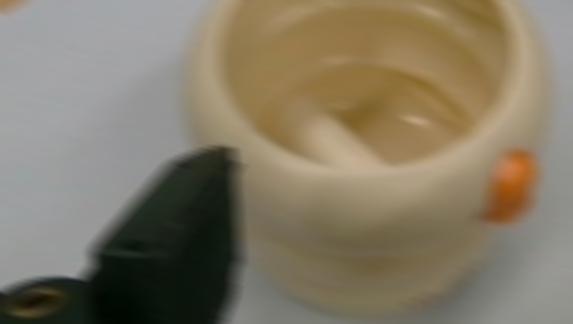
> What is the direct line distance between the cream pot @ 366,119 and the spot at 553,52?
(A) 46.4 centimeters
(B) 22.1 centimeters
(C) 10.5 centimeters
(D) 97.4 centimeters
(C)
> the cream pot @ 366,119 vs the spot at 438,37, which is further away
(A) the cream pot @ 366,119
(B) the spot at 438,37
(A)
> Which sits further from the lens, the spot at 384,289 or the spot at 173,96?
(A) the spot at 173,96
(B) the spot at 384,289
(A)
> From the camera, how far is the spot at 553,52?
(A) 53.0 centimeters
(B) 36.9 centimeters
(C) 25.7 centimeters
(C)
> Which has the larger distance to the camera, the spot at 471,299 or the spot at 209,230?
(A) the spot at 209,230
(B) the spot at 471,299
(B)
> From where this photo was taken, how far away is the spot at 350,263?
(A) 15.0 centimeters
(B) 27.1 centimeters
(A)
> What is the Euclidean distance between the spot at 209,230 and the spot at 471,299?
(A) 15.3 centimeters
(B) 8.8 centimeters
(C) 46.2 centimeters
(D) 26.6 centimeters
(A)
